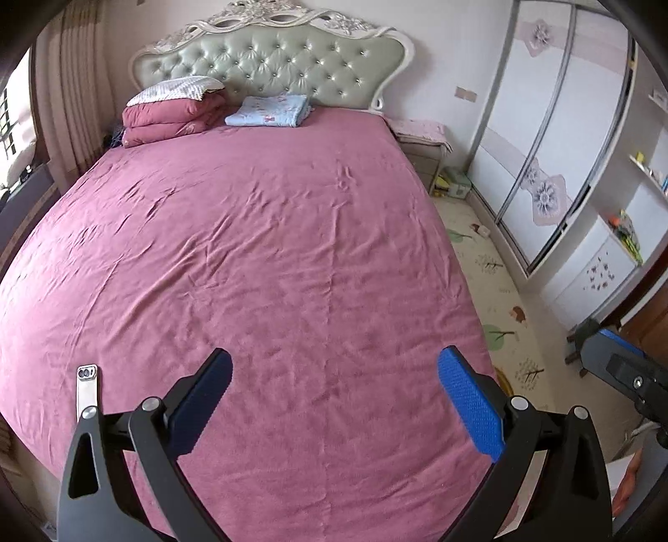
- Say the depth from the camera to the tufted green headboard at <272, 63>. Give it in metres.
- 1.226 metres
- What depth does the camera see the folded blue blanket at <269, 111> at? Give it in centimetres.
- 126.0 centimetres
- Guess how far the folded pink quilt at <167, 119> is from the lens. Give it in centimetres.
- 103.0 centimetres
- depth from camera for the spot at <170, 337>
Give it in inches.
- 17.0 inches
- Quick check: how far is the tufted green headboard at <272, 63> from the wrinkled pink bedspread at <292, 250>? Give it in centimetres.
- 154.0 centimetres
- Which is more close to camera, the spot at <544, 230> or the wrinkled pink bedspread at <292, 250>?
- The wrinkled pink bedspread at <292, 250>
